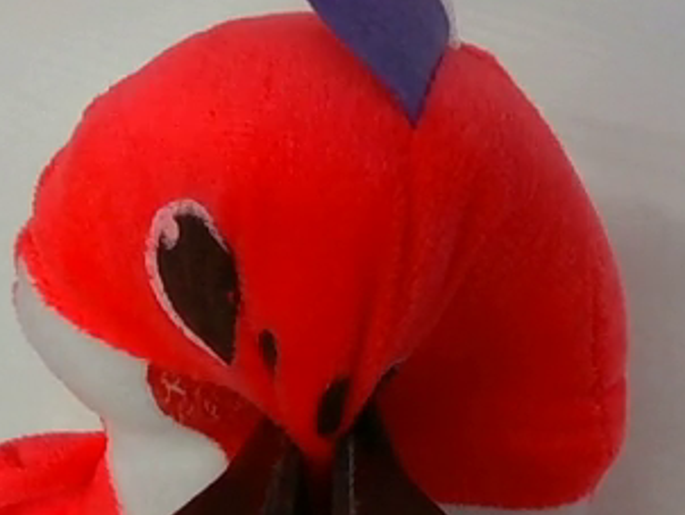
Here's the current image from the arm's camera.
Give me the depth of the spot at pixel column 60, row 484. I need it in centimetres. Tell me briefly.
About 18.5 cm from the camera.
What's the camera's distance to the spot at pixel column 23, row 473? I need it in centimetres. Tell me briefly.
Its depth is about 18.4 cm.
depth from camera for the spot at pixel column 286, row 384
I need it in centimetres. Tell me briefly.
Depth: 12.0 cm.
From the camera's point of view, is the spot at pixel column 531, row 438 or the spot at pixel column 658, row 66 farther away? Tell me briefly.
I'd go with the spot at pixel column 658, row 66.
how far apart the spot at pixel column 23, row 473 and the spot at pixel column 341, row 391
I need it in centimetres. Tell me briefly.
approx 9.6 cm
Camera distance of the spot at pixel column 538, row 409? I need it in centimetres. Tell me briefly.
14.2 cm, roughly.
What is the depth value of the spot at pixel column 341, row 391? I need it in centimetres. Tell me briefly.
12.0 cm.
Estimate the real-world distance between the spot at pixel column 538, row 409 and the spot at pixel column 531, row 438. I need it in centimetres. Tell me briefly.
About 0.5 cm, straight-line.
